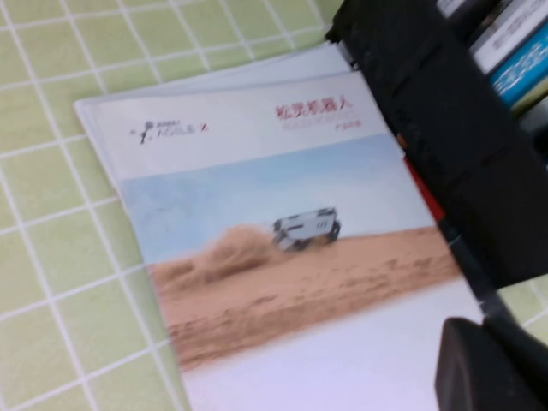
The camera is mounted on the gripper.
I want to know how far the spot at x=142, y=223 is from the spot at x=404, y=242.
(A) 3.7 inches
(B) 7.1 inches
B
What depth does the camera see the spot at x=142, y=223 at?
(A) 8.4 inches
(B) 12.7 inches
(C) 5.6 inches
B
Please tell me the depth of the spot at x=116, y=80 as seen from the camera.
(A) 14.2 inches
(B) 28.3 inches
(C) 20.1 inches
A
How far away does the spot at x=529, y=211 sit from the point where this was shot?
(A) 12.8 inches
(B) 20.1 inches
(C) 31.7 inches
A
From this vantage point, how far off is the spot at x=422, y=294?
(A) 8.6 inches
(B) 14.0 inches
B
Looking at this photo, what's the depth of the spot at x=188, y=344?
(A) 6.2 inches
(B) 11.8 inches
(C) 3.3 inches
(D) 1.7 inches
B
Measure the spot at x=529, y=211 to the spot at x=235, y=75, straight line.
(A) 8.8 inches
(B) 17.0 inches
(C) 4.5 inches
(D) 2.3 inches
A
